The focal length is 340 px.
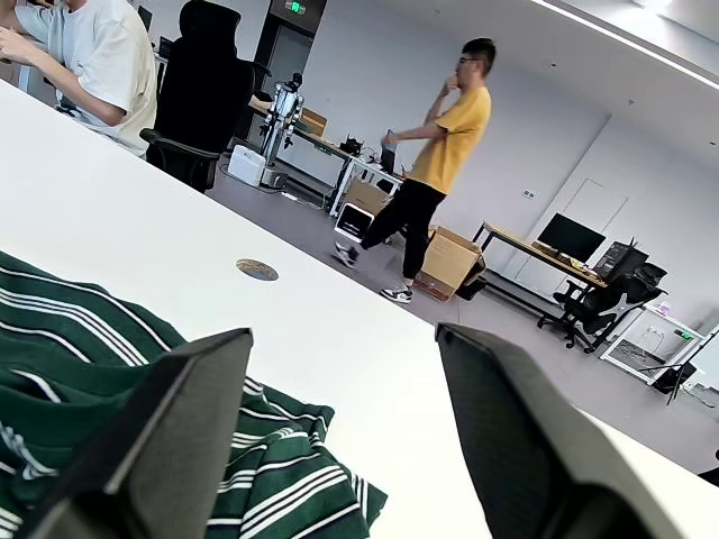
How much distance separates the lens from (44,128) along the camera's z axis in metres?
0.515

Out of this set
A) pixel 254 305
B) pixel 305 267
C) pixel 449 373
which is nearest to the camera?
pixel 449 373

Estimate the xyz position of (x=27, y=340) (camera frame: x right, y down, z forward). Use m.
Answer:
(-0.196, 0.027, 0.201)

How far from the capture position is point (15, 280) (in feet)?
0.768

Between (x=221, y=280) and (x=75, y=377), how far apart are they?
18.9 centimetres

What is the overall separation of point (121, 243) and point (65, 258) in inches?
2.48

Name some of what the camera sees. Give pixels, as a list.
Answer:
- white table [147, 219]
- monitor [571, 238]

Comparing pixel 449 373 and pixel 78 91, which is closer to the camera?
pixel 449 373

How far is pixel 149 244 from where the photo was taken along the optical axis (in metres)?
0.371

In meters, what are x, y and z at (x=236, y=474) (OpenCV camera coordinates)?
(-0.063, 0.095, 0.180)

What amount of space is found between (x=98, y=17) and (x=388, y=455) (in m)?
1.560

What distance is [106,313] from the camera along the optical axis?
0.795 feet

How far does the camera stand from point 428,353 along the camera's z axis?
428 millimetres

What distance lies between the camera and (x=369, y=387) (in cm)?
32.2

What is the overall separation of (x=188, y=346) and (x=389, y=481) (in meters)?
0.206

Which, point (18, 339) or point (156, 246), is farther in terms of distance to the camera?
point (156, 246)

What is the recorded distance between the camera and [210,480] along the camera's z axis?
0.079m

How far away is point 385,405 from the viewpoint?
309 mm
